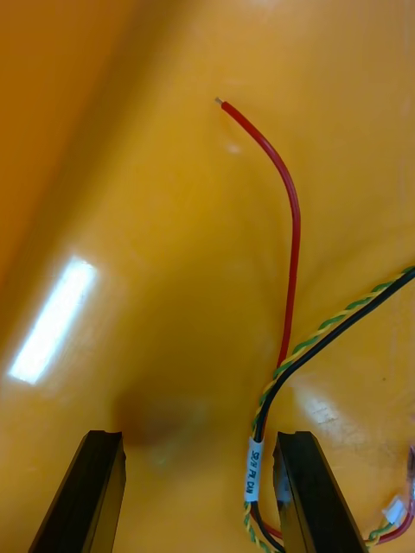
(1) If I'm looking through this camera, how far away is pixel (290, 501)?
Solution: Depth: 8.1 centimetres.
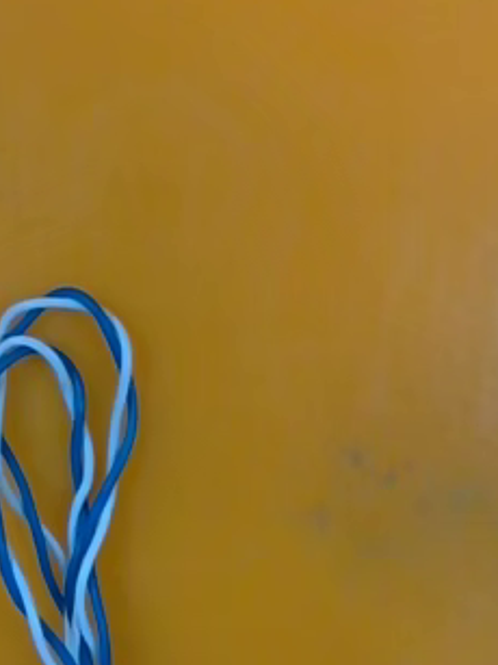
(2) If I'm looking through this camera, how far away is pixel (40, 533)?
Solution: Depth: 9.5 centimetres.
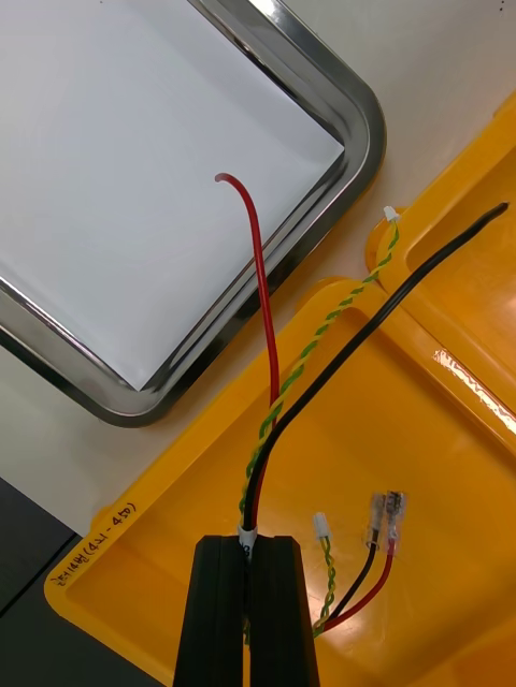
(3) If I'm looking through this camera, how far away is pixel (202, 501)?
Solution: Depth: 33.5 centimetres.
